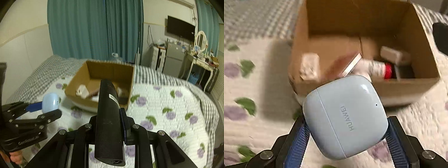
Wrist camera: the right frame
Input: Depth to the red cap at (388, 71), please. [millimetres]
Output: 328 millimeters
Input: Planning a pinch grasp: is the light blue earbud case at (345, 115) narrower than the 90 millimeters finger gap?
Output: yes
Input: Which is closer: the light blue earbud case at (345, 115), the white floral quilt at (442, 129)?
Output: the light blue earbud case
